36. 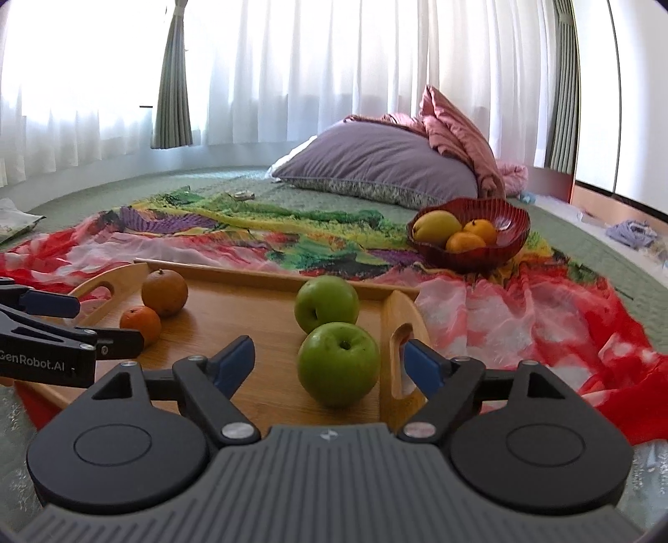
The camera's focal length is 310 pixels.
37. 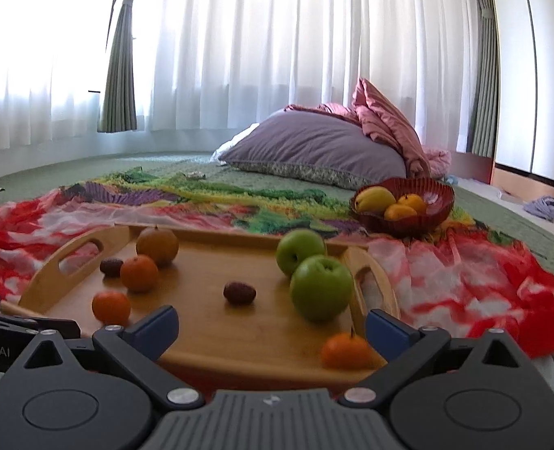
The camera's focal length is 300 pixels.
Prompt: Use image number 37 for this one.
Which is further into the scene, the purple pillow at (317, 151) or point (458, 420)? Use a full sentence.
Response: Of the pair the purple pillow at (317, 151) and point (458, 420), the one farther out is the purple pillow at (317, 151).

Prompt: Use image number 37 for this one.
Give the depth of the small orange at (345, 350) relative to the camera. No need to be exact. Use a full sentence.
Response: As far as I can tell, the small orange at (345, 350) is 8 inches from the camera.

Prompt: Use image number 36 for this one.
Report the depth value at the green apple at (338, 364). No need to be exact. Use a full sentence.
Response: The green apple at (338, 364) sits 7 inches from the camera.

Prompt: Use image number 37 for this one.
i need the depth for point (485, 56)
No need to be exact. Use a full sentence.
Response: The picture puts point (485, 56) at a depth of 50 inches.

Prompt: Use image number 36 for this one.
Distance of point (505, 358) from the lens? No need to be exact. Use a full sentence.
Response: The picture puts point (505, 358) at a depth of 10 inches.

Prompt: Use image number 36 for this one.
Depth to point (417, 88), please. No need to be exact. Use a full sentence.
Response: From where the picture was taken, point (417, 88) is about 52 inches away.

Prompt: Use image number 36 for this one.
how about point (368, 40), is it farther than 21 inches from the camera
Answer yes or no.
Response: yes

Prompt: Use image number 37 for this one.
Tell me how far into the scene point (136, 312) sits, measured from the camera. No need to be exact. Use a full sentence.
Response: Measured from the camera, point (136, 312) is 10 inches away.

